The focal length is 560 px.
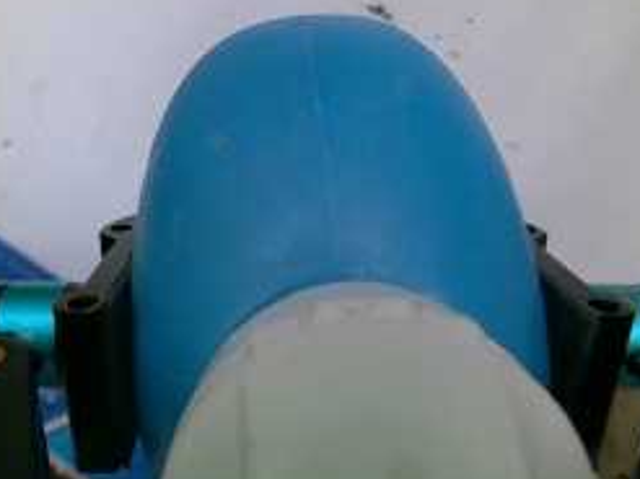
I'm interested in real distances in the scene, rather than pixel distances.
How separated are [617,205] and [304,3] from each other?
0.773ft

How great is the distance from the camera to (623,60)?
1.192 feet

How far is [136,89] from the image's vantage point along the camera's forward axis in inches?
14.45

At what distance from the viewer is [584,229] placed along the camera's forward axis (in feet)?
1.219

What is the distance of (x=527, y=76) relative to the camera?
36.4cm

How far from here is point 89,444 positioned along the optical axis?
8.2 centimetres

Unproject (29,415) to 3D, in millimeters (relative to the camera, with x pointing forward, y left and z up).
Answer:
(60, 32, -20)

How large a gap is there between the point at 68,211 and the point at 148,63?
0.377 ft

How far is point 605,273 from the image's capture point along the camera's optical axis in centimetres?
37.3

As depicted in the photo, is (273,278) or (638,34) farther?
(638,34)

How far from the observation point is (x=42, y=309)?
8.2 centimetres

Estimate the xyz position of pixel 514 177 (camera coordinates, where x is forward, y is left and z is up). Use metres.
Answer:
(0.370, -0.122, 0.039)

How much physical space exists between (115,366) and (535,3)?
0.364m

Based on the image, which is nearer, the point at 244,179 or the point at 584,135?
the point at 244,179

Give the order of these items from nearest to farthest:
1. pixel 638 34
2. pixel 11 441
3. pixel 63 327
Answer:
pixel 11 441 < pixel 63 327 < pixel 638 34

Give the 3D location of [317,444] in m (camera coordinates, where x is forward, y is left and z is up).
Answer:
(0.052, 0.000, -0.019)

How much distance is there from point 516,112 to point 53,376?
1.128 ft

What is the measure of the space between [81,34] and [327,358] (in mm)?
379

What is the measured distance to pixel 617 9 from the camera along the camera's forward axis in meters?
0.361

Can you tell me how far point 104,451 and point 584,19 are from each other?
0.379 m

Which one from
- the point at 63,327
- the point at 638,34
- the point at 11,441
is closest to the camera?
the point at 11,441

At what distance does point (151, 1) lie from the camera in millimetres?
363

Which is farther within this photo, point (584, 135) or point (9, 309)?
point (584, 135)
